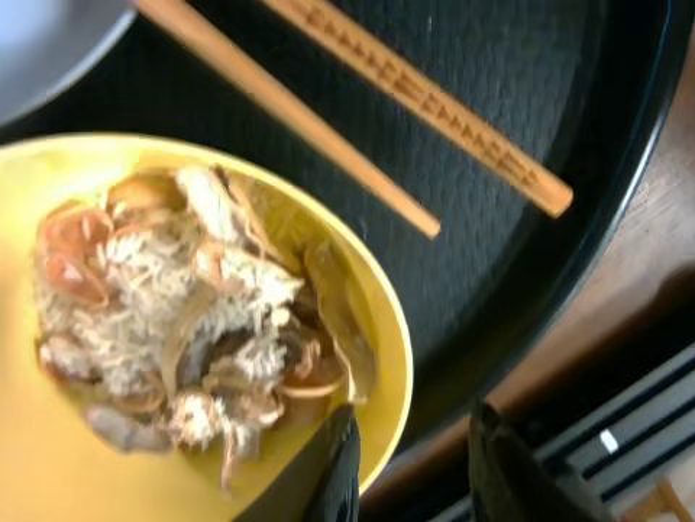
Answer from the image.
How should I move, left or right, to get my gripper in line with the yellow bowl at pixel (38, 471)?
left
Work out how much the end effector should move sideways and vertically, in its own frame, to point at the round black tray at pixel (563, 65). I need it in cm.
right by 4.6 / up by 6.3
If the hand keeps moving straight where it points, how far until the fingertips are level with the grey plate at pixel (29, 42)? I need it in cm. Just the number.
5.4
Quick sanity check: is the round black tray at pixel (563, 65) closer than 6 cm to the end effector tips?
nope
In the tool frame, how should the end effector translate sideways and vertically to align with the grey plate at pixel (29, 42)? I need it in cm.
left by 9.4 / up by 7.0
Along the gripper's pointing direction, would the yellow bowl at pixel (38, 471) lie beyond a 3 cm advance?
nope
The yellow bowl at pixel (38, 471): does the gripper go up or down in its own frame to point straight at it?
down
